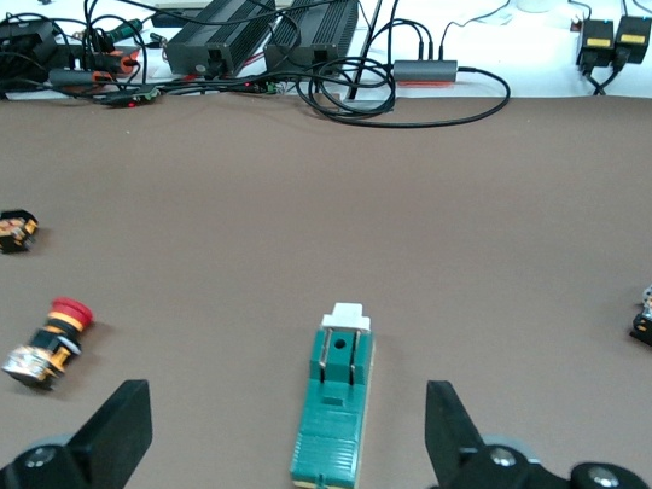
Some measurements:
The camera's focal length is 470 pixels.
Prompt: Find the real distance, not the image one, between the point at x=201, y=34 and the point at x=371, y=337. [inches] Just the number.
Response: 25.8

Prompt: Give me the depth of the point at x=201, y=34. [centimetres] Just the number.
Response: 79.1

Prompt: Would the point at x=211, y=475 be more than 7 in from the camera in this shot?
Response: Yes

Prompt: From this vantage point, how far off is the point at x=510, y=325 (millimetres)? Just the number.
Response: 403

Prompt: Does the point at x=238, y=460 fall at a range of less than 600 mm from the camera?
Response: Yes

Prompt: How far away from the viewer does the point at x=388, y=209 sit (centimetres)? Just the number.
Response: 51.8

